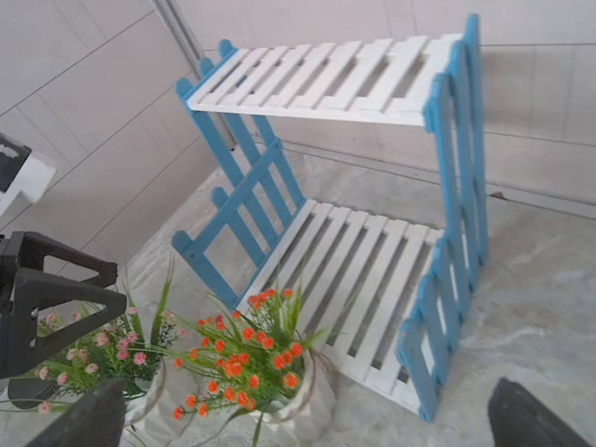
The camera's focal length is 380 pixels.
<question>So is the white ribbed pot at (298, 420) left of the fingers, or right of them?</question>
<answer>left</answer>
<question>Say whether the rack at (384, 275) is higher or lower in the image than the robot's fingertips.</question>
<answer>higher</answer>
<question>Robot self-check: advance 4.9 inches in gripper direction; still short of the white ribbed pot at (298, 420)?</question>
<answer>yes</answer>
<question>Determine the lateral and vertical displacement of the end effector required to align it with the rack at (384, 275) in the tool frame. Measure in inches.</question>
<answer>4.0 inches to the right, then 9.9 inches down</answer>
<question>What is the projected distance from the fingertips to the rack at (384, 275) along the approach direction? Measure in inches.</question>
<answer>13.6 inches</answer>
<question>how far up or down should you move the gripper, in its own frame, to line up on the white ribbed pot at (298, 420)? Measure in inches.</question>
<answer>11.1 inches down</answer>
